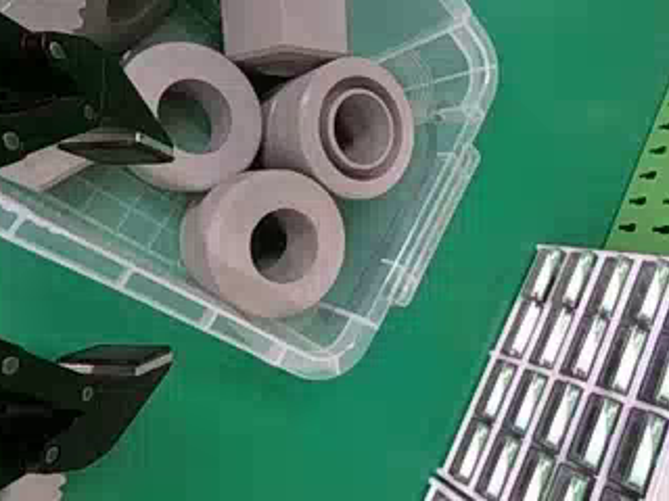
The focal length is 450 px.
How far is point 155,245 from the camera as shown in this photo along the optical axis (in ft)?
1.16

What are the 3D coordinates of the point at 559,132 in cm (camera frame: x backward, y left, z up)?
(-60.8, -31.3, 16.5)

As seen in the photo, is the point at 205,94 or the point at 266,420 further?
the point at 266,420

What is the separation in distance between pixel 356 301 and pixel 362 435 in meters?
0.23

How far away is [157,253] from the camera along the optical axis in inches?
14.01

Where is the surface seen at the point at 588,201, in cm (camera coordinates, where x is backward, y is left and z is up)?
(-65.7, -38.4, 7.4)

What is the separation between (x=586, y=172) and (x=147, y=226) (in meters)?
0.60

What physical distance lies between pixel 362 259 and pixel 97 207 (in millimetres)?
194

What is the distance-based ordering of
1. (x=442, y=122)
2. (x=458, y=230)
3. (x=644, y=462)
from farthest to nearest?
(x=458, y=230) → (x=644, y=462) → (x=442, y=122)

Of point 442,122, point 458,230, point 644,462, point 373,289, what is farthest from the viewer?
point 458,230

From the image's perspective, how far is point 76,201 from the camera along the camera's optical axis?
0.33m

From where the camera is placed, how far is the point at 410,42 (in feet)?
1.17

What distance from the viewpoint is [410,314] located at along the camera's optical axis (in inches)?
19.76

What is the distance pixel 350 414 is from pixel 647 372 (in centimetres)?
30.1

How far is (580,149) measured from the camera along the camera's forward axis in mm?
635

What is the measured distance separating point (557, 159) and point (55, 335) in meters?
0.61

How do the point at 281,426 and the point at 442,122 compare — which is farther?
the point at 281,426

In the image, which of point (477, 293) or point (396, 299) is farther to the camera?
point (477, 293)

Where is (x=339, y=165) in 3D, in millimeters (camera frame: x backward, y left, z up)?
(-324, -4, 60)

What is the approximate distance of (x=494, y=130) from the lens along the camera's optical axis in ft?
1.79

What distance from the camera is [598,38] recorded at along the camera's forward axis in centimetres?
63.6

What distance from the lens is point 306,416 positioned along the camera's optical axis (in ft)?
1.45

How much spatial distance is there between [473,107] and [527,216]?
30.7cm
